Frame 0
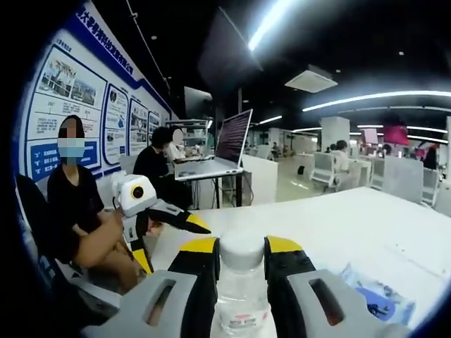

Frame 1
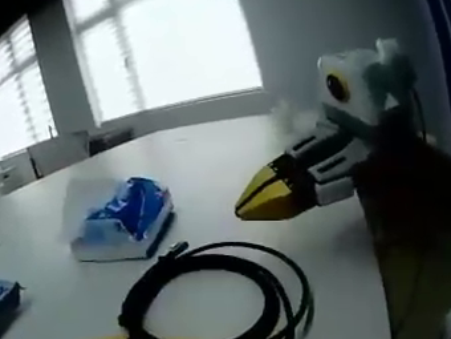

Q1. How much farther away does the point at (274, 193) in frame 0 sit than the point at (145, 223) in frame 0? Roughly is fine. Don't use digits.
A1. six feet

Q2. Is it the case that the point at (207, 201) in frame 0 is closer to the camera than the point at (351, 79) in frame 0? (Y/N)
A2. Y

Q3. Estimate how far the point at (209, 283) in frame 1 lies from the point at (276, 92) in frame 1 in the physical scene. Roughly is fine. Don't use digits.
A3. seven feet

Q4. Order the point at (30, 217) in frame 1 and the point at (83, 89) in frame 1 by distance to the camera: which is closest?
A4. the point at (30, 217) in frame 1

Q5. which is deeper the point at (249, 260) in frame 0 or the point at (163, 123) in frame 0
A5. the point at (163, 123) in frame 0

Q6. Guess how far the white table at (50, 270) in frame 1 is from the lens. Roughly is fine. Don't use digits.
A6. one foot

